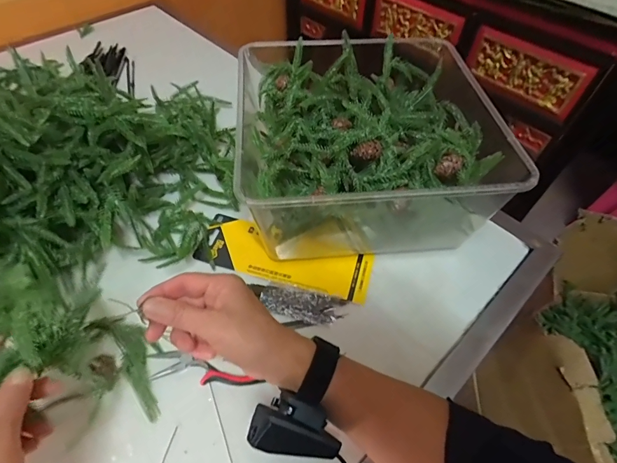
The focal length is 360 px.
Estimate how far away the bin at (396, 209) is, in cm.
47.8
